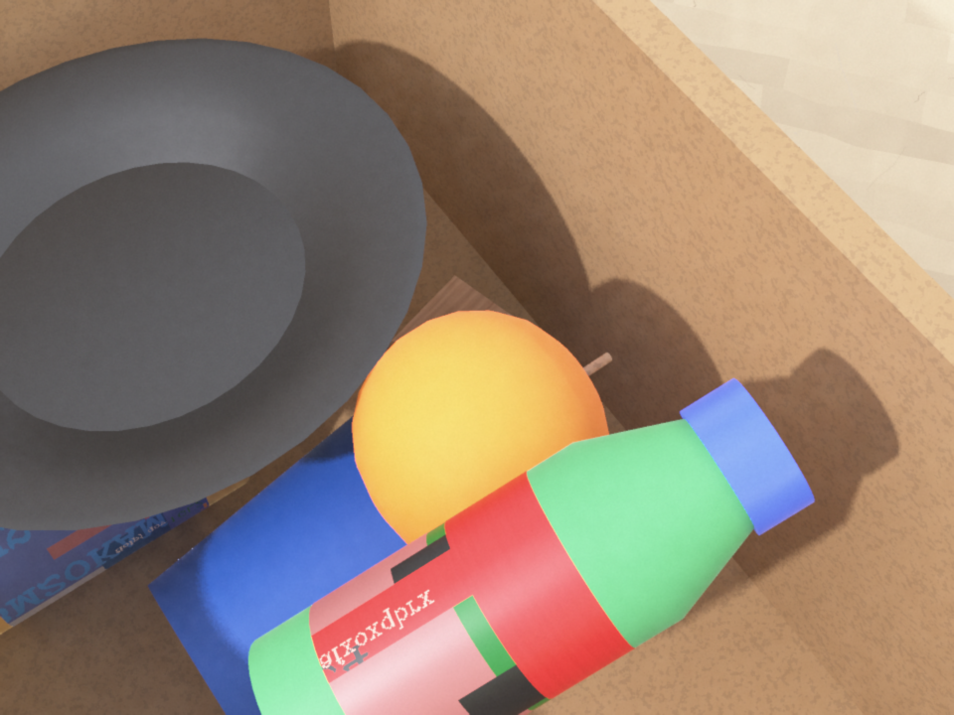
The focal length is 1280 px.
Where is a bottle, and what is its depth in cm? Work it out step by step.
Pixel: (541, 574)
Edge pixels: (476, 503), (584, 678)
Size in the image = √((584 − 476)² + (678 − 503)²) = 206 px
True size ≈ 4.1 cm
Distance = focal length × true size / size in the image = 1280 × 4.1 / 206 = 25.5 cm
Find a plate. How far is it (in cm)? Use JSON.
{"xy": [188, 271], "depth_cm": 34.9}
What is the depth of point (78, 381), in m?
0.333
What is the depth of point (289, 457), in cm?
43.4
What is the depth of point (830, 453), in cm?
32.8
